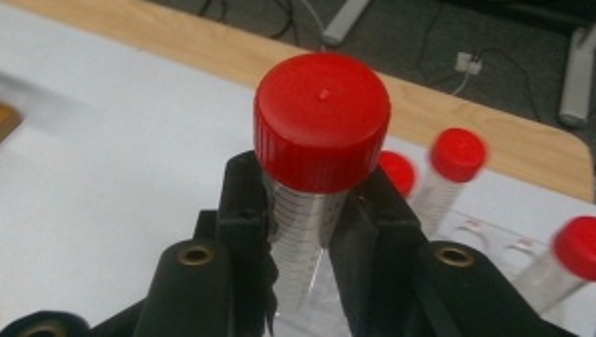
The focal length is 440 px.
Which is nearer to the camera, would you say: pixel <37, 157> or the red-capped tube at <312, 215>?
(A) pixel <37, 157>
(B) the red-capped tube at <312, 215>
(B) the red-capped tube at <312, 215>
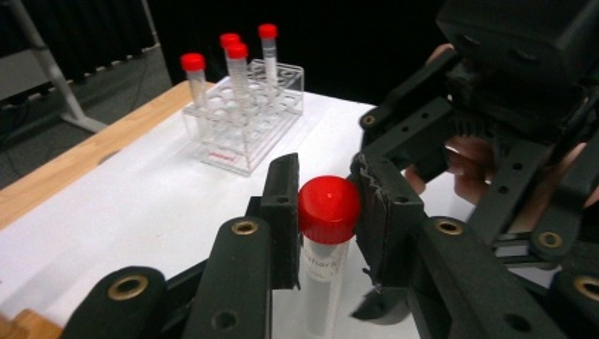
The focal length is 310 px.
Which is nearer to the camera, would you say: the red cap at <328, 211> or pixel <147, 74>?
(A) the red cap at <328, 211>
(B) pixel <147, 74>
(A) the red cap at <328, 211>
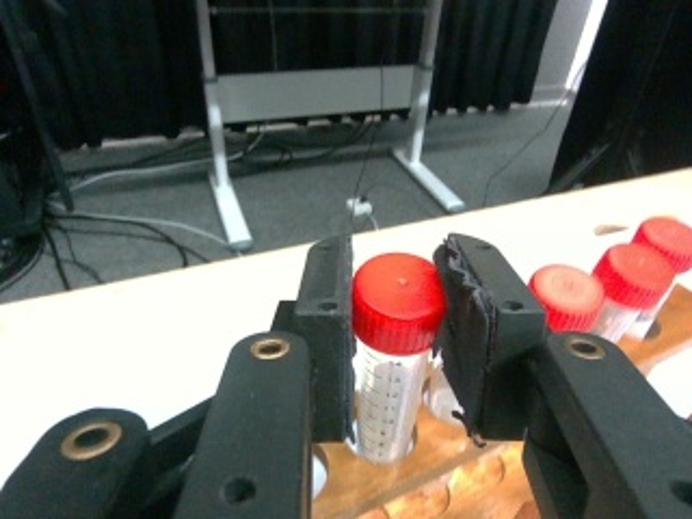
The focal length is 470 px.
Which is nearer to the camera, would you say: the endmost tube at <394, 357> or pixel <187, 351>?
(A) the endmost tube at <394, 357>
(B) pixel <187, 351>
(A) the endmost tube at <394, 357>
